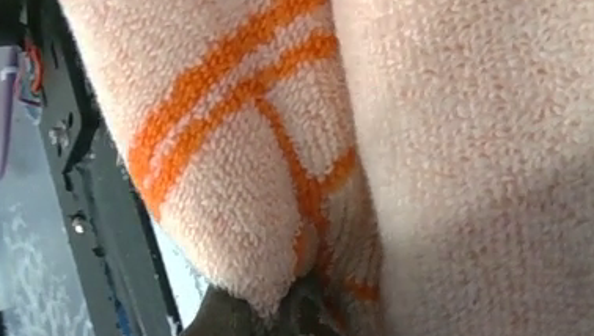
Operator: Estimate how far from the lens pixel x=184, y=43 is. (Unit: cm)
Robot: Close to 12.0 cm.
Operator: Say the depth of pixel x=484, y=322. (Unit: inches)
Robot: It's roughly 4.0 in from the lens.
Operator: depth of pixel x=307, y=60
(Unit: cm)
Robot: Roughly 12.3 cm from the viewpoint.
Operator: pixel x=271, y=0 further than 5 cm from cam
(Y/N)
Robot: Y
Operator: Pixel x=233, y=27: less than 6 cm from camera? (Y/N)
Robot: N
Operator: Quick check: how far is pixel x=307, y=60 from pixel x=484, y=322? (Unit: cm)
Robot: Looks like 5.4 cm.
